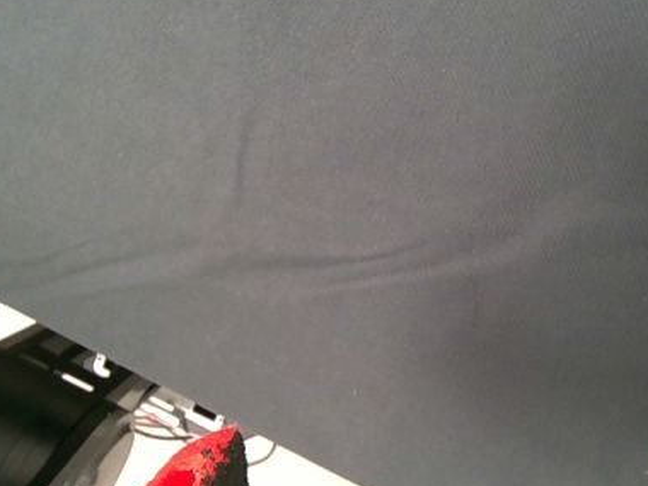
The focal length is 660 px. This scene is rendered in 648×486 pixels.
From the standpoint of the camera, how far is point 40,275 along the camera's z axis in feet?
0.76

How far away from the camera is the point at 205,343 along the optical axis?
0.22 meters

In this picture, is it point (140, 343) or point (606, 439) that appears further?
point (140, 343)

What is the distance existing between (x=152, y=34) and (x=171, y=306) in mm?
85

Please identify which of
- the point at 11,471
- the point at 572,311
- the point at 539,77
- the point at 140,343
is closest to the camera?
the point at 539,77

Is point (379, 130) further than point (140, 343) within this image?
No

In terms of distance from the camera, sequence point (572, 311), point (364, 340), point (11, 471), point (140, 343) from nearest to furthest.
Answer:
point (572, 311) < point (364, 340) < point (140, 343) < point (11, 471)

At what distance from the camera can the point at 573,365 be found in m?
0.19

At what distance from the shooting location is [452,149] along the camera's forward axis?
0.17 meters

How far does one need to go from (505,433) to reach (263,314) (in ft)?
0.28

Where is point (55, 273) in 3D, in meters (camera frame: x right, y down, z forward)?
(-0.090, 0.011, 0.231)

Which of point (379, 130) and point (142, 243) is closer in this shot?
point (379, 130)

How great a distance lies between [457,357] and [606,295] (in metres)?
0.05

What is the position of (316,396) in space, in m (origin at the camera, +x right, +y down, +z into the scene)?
(-0.002, 0.052, 0.220)

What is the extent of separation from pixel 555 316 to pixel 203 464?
12.6cm

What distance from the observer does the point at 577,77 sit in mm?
157

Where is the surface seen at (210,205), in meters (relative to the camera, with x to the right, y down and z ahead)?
(-0.033, -0.011, 0.203)

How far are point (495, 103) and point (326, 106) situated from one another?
4.5cm

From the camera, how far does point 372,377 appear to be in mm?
210

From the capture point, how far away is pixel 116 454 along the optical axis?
1.821 ft

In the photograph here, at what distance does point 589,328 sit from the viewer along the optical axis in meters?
0.18

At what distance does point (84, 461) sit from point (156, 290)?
338mm

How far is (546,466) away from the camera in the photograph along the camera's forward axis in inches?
7.98
